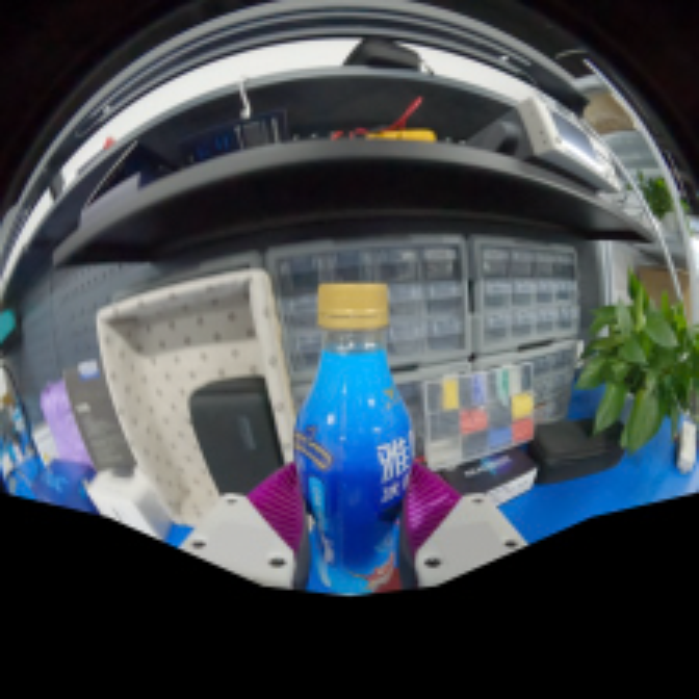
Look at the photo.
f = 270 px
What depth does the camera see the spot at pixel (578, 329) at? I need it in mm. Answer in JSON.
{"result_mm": 409}
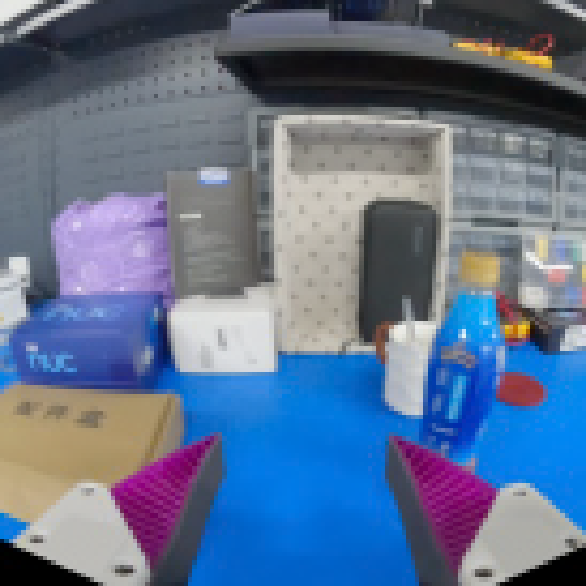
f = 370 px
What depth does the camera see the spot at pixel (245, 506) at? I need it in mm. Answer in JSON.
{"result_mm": 290}
